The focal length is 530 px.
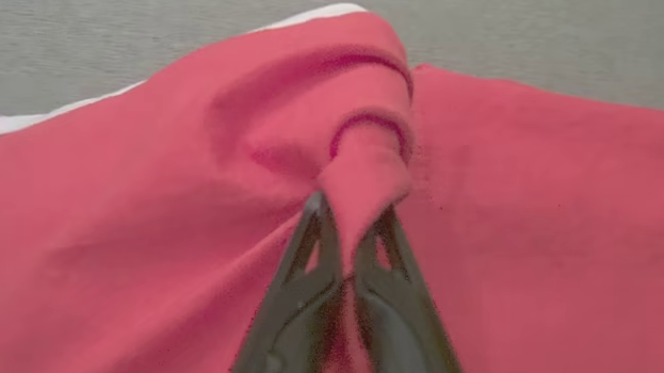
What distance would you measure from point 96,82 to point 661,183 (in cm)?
24.4

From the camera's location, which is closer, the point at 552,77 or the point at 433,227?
the point at 433,227

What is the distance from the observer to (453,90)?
218 mm

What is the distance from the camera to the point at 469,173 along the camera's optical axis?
7.88 inches

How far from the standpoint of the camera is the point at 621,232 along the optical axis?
0.657 ft

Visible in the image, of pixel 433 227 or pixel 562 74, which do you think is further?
pixel 562 74

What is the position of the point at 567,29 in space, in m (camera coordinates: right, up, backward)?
(0.137, 0.092, -0.299)

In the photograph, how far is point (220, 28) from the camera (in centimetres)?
25.9

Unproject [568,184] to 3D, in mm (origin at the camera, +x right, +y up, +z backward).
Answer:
(93, 1, -204)

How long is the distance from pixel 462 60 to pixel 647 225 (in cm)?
11.8

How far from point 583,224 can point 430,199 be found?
0.06 metres

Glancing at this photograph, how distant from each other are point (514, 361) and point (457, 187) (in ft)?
0.21

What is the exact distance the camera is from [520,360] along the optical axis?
17.6 centimetres

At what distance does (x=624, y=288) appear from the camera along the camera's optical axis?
19.3 cm

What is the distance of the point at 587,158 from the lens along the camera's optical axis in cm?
21.1

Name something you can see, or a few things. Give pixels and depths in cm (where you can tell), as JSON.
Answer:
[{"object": "red garment", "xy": [84, 247]}, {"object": "red jersey", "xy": [617, 237], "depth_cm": 20.0}]

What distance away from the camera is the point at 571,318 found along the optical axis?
0.19 meters
